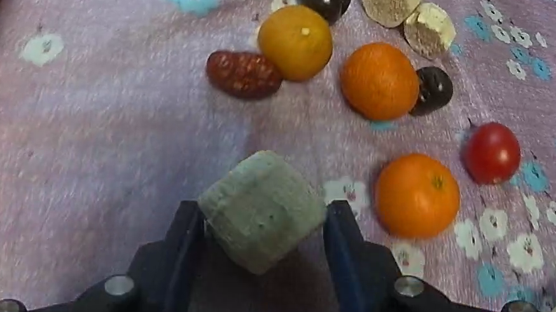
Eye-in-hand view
(1) Using the wrist camera's axes, express the position of the tomato at <492, 152> relative to the small pale cube at <259, 212> as left/right, up/down and forward/back distances.
Solution: right 11.0cm, up 0.8cm, forward 5.5cm
(2) Fingers open to 6cm. Is the small pale cube at <259, 212> narrow enough for them? (yes/no)
Solution: yes
